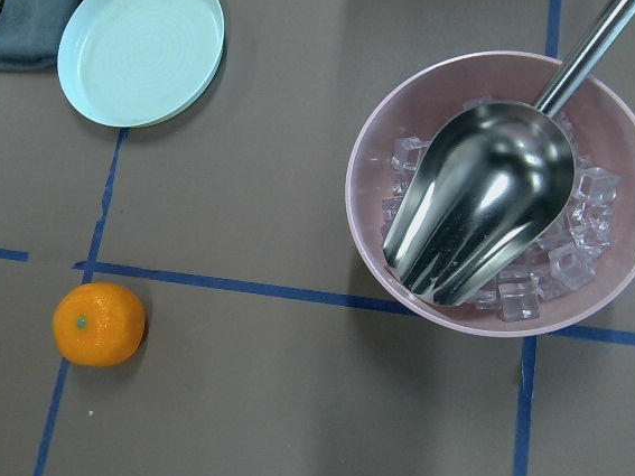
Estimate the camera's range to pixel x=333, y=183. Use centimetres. 47.1
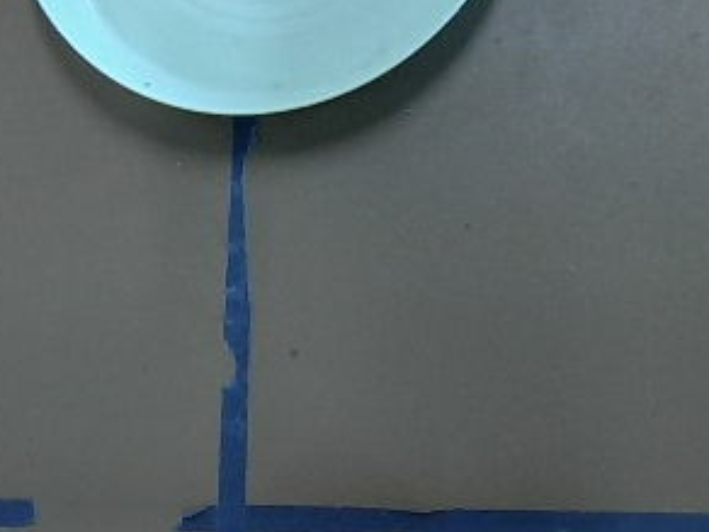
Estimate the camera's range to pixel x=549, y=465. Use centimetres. 36.8
